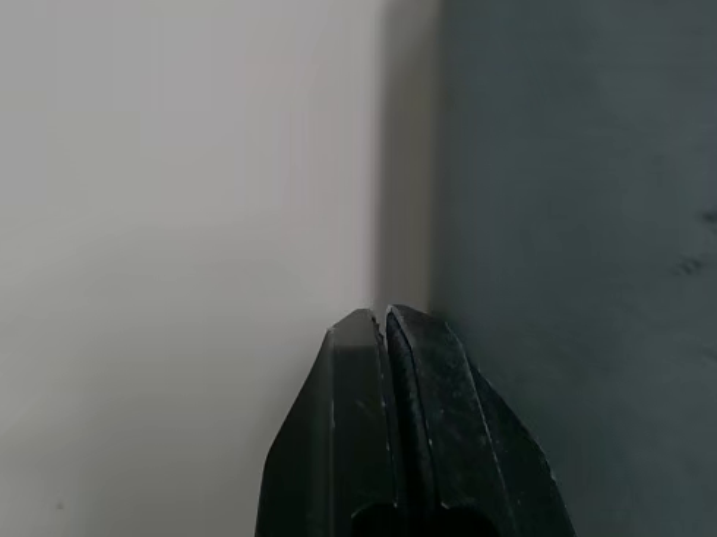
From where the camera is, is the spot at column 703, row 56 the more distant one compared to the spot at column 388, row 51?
No
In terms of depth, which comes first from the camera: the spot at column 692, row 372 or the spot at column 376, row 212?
The spot at column 692, row 372
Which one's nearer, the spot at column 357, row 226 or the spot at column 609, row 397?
The spot at column 609, row 397
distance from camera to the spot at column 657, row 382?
3.3 in
